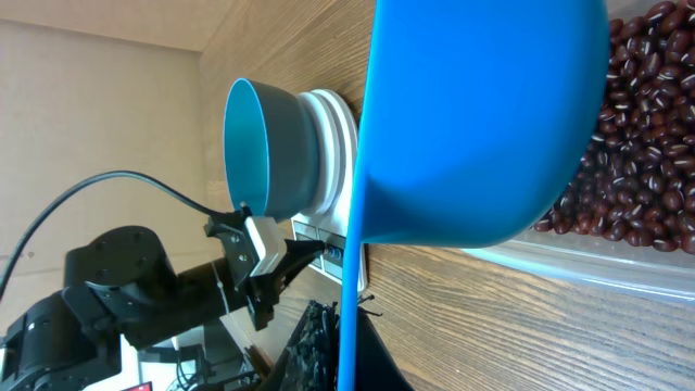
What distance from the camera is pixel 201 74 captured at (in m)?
1.084

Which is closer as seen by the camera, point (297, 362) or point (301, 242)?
point (297, 362)

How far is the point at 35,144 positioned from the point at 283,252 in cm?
94.8

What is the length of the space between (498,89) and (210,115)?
1029 mm

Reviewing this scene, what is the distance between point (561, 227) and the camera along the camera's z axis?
0.567 ft

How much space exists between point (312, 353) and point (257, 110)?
15.36 inches

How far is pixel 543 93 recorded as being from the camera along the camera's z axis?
0.095 metres

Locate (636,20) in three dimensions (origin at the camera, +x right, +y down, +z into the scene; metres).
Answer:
(0.122, -0.073, 0.146)

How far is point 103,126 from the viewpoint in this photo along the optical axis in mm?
965

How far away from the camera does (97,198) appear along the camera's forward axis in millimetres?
988

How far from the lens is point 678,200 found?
0.133m

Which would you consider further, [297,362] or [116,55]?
[116,55]

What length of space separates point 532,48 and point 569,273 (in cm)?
9.1

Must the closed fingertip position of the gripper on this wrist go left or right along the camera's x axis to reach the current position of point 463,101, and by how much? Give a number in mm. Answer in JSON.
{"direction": "right", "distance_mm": 32}

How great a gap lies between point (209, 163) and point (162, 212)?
0.711 feet

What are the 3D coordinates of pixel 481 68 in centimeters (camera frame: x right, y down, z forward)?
(3.7, -3.4, 9.4)

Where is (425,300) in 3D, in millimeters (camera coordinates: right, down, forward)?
(71, 93, 308)

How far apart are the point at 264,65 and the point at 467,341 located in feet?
1.752

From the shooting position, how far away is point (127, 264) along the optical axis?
269mm

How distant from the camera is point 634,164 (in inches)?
5.94

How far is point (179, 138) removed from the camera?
1.086 meters

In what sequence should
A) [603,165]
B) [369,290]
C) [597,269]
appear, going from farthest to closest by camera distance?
1. [369,290]
2. [603,165]
3. [597,269]

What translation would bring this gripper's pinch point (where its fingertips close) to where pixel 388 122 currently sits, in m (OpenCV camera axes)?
(0.012, -0.054, -0.001)

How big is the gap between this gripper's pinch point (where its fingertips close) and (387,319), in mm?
282

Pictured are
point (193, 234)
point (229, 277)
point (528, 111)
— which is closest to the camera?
point (528, 111)

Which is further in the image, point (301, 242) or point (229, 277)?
point (301, 242)

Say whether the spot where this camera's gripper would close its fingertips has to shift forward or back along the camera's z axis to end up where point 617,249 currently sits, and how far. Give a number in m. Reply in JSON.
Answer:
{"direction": "forward", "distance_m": 0.055}
